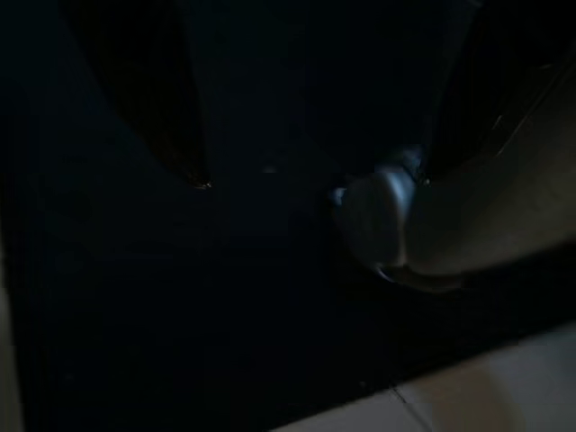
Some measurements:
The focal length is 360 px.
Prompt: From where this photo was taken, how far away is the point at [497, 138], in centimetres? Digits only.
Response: 7.9

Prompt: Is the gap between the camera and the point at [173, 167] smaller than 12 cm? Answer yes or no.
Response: Yes.

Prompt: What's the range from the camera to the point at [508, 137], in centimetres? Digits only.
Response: 7.7

